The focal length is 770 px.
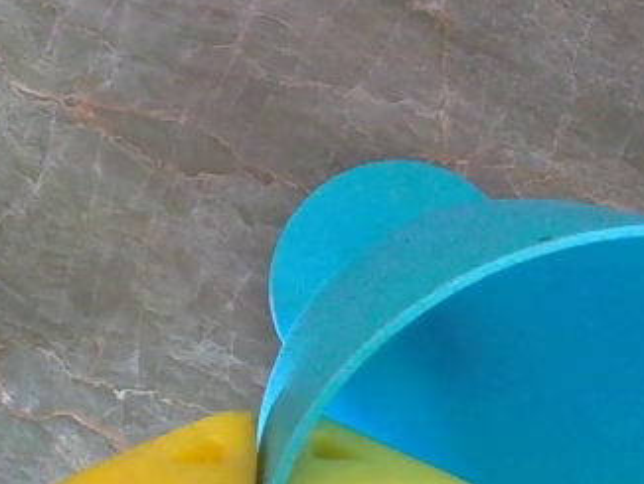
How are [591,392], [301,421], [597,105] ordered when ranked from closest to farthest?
1. [301,421]
2. [591,392]
3. [597,105]

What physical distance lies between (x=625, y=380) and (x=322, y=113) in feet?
0.505

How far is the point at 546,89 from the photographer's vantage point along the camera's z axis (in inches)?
10.06

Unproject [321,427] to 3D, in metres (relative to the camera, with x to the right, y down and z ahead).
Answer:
(0.000, 0.020, 0.087)

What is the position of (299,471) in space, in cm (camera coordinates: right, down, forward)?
(-0.2, 2.2, 7.8)

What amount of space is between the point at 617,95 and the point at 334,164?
0.095 metres

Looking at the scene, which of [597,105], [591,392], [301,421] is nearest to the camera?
[301,421]

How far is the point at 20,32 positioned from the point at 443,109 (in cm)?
14.8

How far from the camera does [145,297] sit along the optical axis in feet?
0.855

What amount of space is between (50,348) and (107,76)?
0.312 feet

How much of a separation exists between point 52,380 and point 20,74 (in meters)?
0.106

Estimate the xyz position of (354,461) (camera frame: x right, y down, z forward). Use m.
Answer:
(0.003, 0.022, 0.080)

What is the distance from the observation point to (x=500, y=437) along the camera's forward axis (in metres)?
0.132

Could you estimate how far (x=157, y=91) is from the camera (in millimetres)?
258

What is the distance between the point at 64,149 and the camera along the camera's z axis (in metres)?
0.259

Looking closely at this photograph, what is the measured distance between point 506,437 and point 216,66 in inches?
6.64

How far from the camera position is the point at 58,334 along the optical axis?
10.30 inches

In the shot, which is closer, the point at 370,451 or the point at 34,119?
the point at 370,451

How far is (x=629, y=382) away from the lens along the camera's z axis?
0.409 ft

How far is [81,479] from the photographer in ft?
0.247

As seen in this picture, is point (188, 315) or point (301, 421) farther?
point (188, 315)

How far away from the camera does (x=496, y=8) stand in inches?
10.03

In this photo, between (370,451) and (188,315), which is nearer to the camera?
(370,451)
